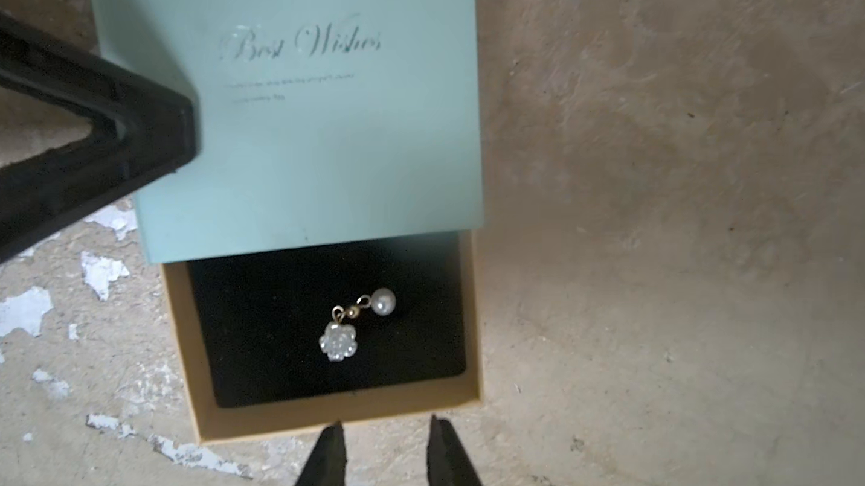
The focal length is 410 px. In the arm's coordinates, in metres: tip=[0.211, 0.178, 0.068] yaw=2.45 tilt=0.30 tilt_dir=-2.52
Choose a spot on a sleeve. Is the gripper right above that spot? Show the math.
Sleeve: pixel (298, 107)
Where the gripper would land: (377, 361)
Offset right in the image ≈ -0.021 m
Offset up in the image ≈ 0.074 m
Image right, in the arm's axes = (cos(yaw), sin(yaw)) = (cos(2.45), sin(2.45)) = (-0.770, 0.638)
Image up, in the arm's axes = (-sin(yaw), cos(yaw)) = (-0.638, -0.770)
Move = offset right × image right + offset up × image up = -0.021 × (-0.770, 0.638) + 0.074 × (-0.638, -0.770) = (-0.031, -0.070) m
Goal = tip + move = (0.211, 0.178) + (-0.031, -0.070) = (0.180, 0.108) m
Length of the move = √((-0.031)² + (-0.070)²) = 0.077 m
Lined up (within 0.02 m)? 0.077 ≥ 0.02, so no
